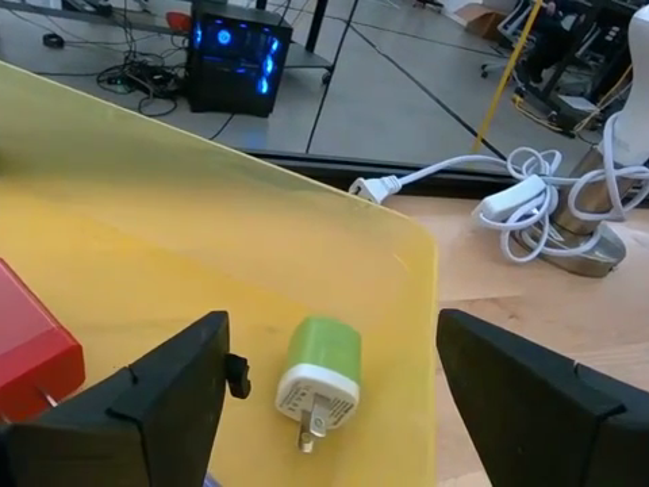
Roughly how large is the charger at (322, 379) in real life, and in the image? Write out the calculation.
Real span: about 5.3 cm
Endpoints: (303, 449), (338, 321)
Apparent span = sqrt((338 - 303)^2 + (449 - 321)^2) = 133 px
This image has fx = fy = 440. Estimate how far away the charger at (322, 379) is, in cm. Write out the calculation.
Depth = focal length * real span / apparent span = 440 * 5.3 / 133 = 17.5 cm
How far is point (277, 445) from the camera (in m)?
0.17
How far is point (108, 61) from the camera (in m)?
2.45
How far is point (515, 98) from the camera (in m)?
3.97
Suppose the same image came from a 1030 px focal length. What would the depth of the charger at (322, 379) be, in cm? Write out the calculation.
Depth = focal length * real span / apparent span = 1030 * 5.3 / 133 = 41.0 cm
